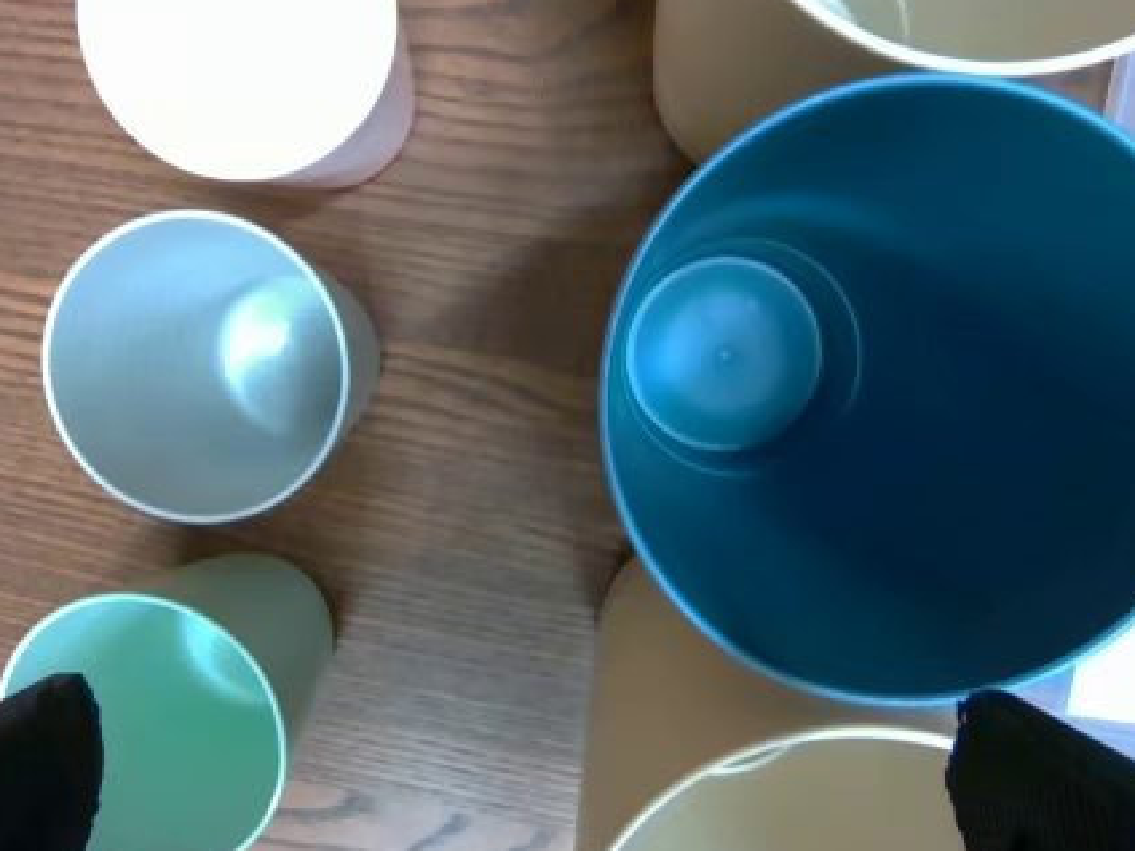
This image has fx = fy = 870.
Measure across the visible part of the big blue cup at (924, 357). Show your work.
Real size ≈ 8.8 cm
Edge pixels: (924, 76), (924, 702)
Size in the image = 702 - 76 = 626 px
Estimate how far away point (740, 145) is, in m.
0.118
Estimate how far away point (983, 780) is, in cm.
8.9
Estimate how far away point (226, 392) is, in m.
0.292
